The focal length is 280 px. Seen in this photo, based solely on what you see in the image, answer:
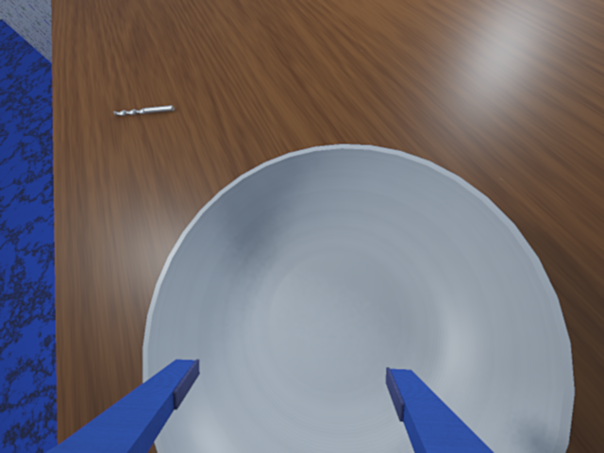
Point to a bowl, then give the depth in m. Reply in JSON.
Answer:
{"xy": [354, 305], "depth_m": 0.168}

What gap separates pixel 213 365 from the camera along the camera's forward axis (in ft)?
0.527

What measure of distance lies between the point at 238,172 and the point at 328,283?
0.412 ft

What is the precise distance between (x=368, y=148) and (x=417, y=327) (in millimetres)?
106

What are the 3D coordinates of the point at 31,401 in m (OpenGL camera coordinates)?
(-1.071, -0.693, -1.096)

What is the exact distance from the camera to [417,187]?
0.524ft

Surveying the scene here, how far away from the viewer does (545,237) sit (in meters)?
0.161

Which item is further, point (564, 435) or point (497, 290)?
point (497, 290)

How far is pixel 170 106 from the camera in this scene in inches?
11.37

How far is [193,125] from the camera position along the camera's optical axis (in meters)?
0.276

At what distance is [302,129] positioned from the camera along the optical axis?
0.240 meters

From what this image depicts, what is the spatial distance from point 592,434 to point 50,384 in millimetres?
1594

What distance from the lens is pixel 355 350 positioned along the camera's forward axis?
0.517 ft

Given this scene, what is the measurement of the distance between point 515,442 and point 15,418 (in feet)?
5.536

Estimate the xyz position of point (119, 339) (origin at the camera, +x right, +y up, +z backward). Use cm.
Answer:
(-13.2, -8.2, -20.1)

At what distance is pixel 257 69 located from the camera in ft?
0.945

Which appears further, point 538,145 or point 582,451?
point 538,145

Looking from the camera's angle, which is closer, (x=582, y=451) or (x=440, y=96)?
(x=582, y=451)
